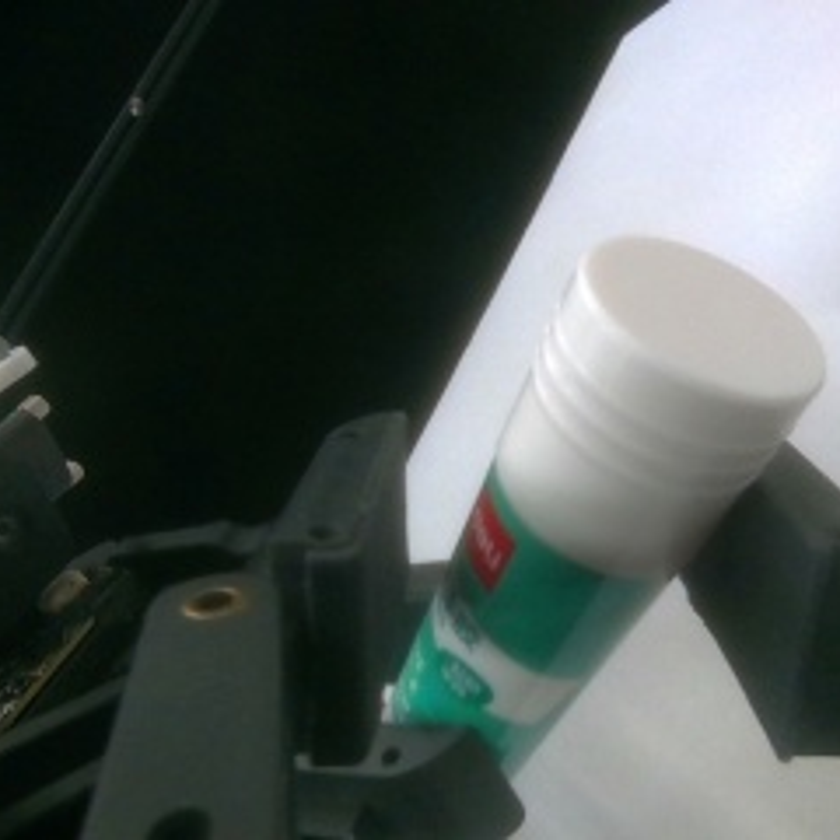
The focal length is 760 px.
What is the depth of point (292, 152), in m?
1.170
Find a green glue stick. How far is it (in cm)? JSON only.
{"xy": [677, 372], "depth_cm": 6.6}
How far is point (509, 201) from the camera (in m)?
1.283
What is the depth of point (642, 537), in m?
0.077
